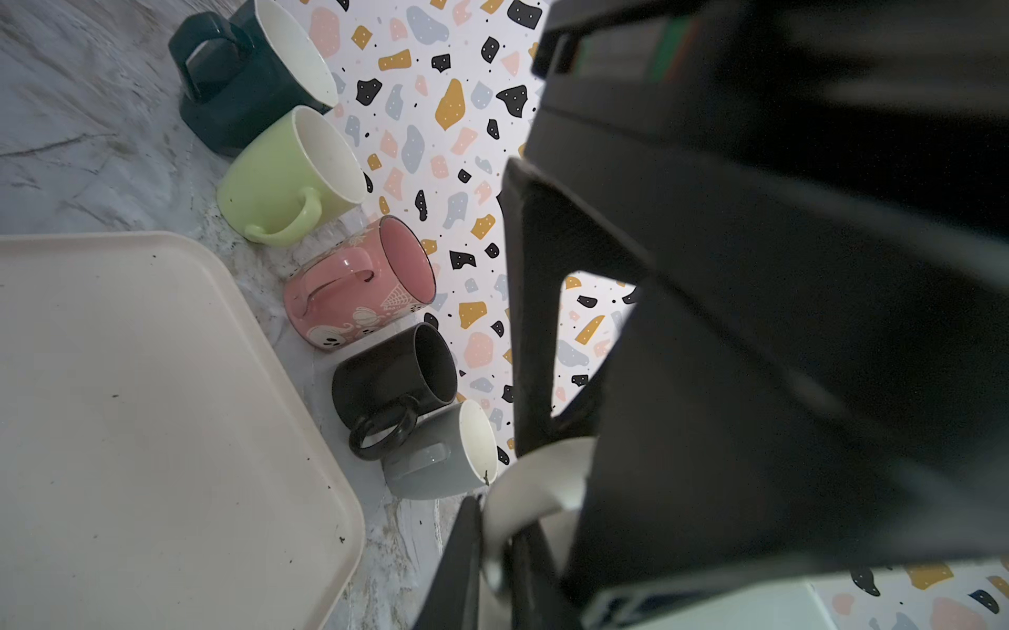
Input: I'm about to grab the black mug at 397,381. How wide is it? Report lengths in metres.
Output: Probably around 0.085 metres.
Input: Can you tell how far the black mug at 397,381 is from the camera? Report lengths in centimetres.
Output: It's about 32.4 centimetres away.
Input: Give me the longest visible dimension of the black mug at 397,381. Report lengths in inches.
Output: My estimate is 4.8 inches.
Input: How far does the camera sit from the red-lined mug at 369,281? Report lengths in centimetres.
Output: That's 29.9 centimetres.
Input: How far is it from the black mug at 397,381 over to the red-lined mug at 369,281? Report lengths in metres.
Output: I'd say 0.089 metres.
